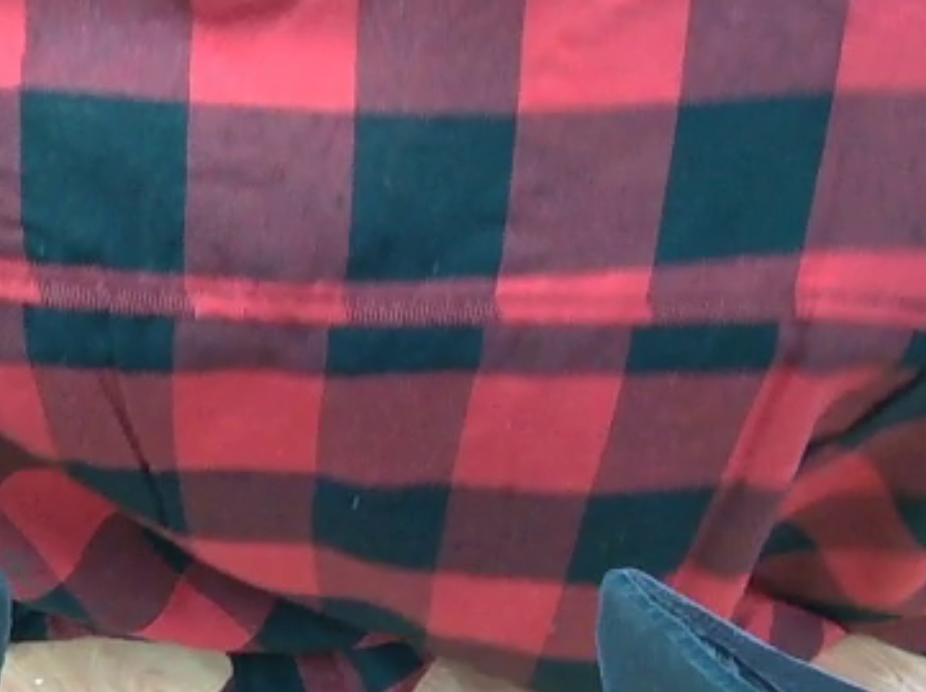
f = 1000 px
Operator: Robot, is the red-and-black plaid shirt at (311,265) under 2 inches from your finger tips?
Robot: nope
